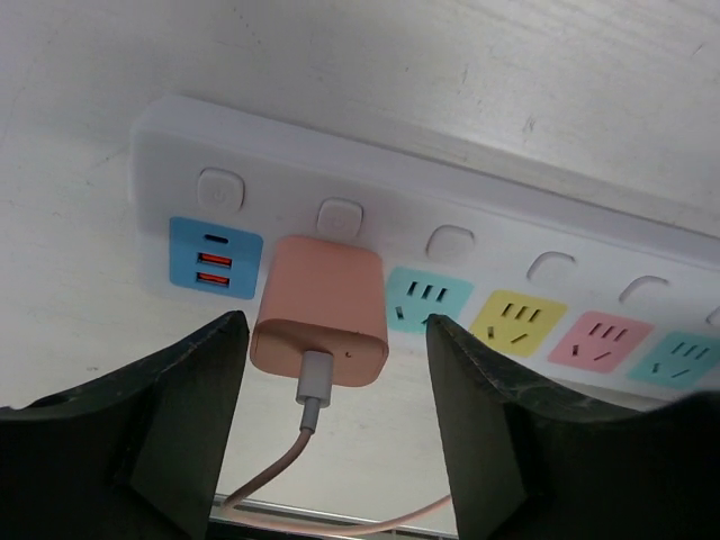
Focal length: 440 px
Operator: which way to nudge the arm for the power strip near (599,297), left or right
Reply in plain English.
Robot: Horizontally, the power strip near (599,297) is offset from the gripper to the right.
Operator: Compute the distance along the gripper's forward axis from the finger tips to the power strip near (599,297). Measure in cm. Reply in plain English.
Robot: For the fingertips to be even with the power strip near (599,297), the arm must advance 2.2 centimetres.
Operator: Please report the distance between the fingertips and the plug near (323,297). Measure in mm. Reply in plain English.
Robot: Measured at the fingertips, my distance to the plug near (323,297) is 15 millimetres.
